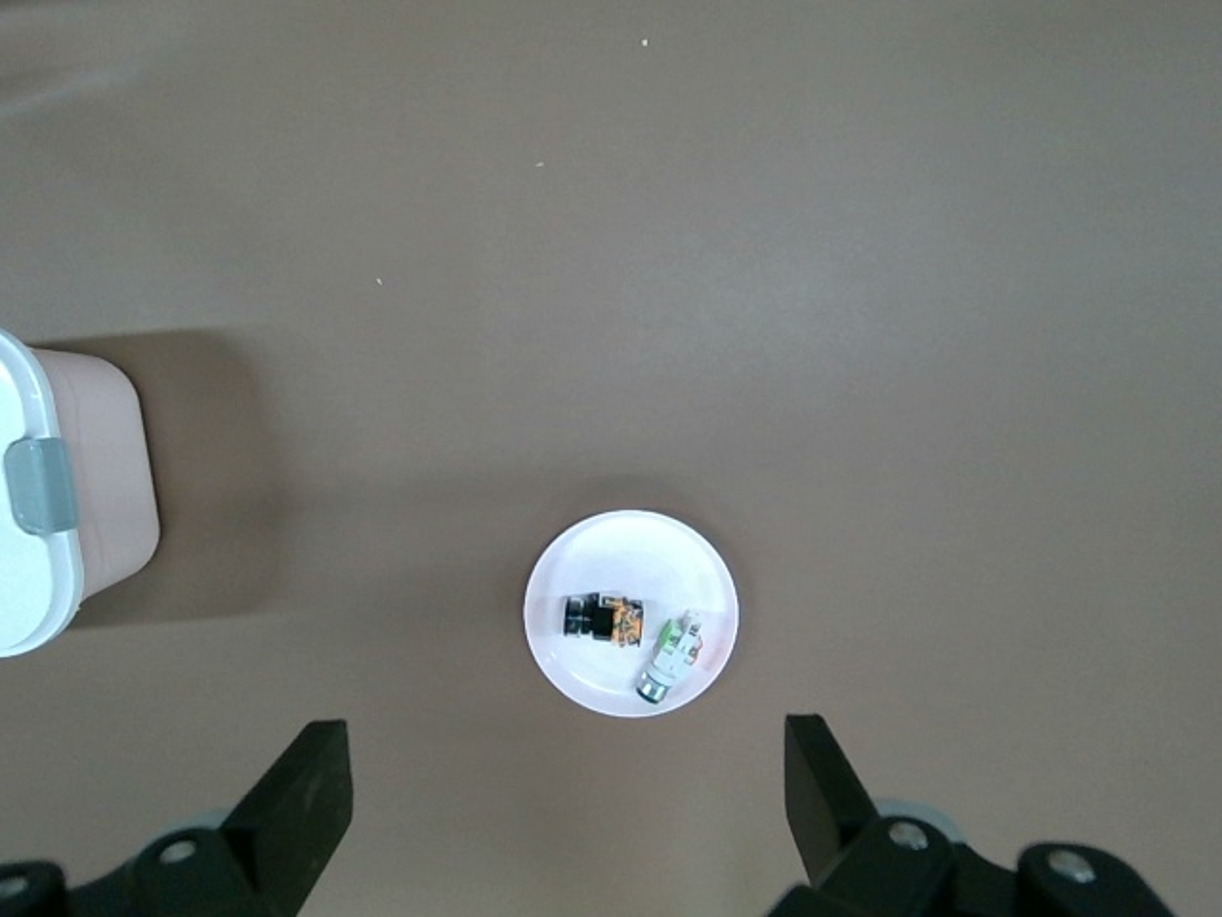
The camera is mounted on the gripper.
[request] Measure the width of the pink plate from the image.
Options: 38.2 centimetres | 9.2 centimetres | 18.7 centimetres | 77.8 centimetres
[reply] 18.7 centimetres
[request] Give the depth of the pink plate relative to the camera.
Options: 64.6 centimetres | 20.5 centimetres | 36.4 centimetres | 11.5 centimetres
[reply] 64.6 centimetres
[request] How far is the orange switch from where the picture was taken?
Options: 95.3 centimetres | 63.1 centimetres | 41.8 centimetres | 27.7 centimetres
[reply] 63.1 centimetres
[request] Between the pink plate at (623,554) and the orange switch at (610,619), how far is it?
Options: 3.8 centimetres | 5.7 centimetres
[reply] 5.7 centimetres
